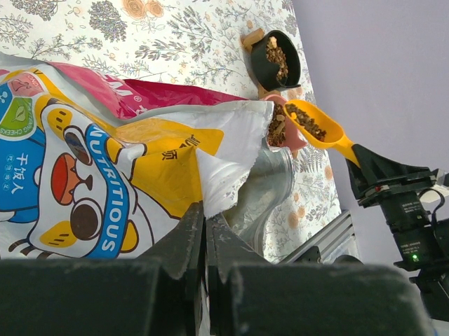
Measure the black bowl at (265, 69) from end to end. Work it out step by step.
Real span: about 12.1 cm
Edges: (268, 33), (281, 90)
Apparent span = sqrt((281 - 268)^2 + (90 - 33)^2) = 58 px
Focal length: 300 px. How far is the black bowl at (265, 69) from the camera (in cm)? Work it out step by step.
Depth = focal length * real span / apparent span = 300 * 12.1 / 58 = 62.6 cm
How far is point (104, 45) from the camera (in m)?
0.43
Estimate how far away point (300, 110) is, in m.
0.56
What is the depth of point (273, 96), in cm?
60.9
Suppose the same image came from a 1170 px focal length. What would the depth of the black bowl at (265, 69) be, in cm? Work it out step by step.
Depth = focal length * real span / apparent span = 1170 * 12.1 / 58 = 244.1 cm
